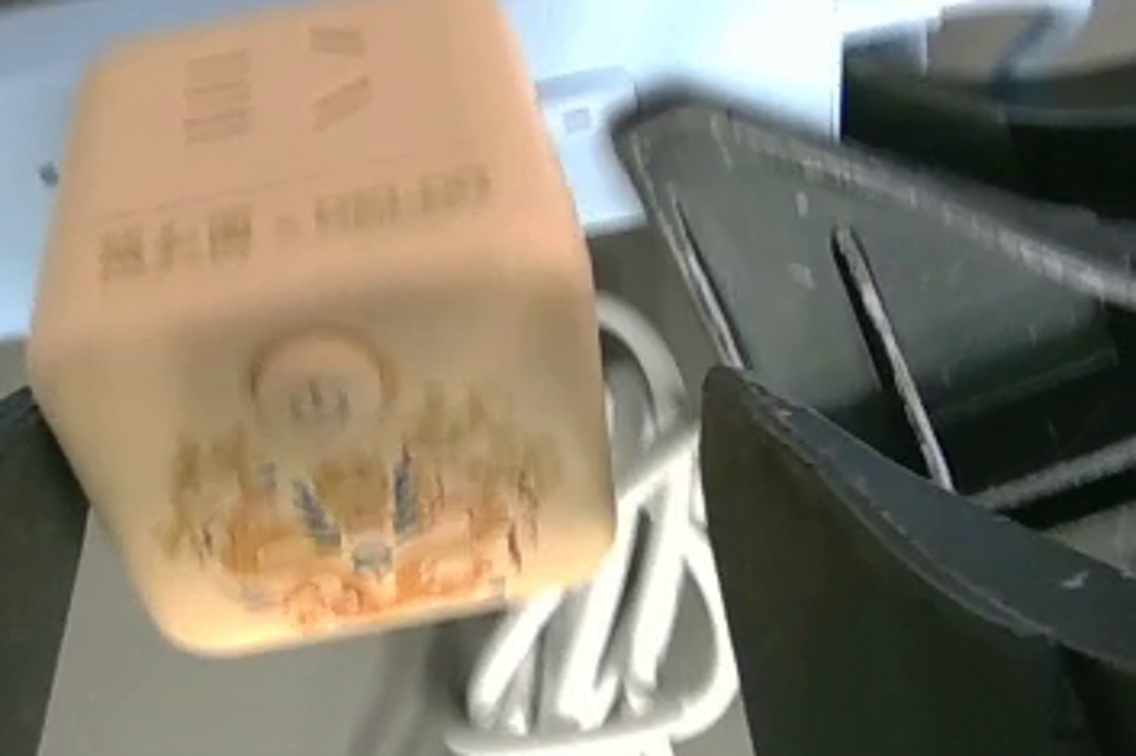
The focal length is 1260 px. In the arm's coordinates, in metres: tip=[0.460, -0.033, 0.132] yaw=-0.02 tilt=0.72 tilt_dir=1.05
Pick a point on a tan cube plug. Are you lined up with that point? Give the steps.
Tan cube plug: at (313, 349)
Where the gripper would land, going straight down: (391, 401)
Offset right in the picture ≈ -0.017 m
Offset up in the picture ≈ 0.016 m
Picture right, in the arm's axes = (cos(yaw), sin(yaw)) = (cos(-0.02), sin(-0.02)) = (1.000, -0.020)
Picture up, in the arm's axes = (-sin(yaw), cos(yaw)) = (0.020, 1.000)
Move = offset right · picture right + offset up · picture up = -0.017 · (1.000, -0.020) + 0.016 · (0.020, 1.000) = (-0.017, 0.016) m
Target = tip + move = (0.460, -0.033) + (-0.017, 0.016) = (0.443, -0.017) m
Distance to move = √((-0.017)² + 0.016²) = 0.023 m
Lined up (within 0.02 m)? 0.023 ≥ 0.02, so no
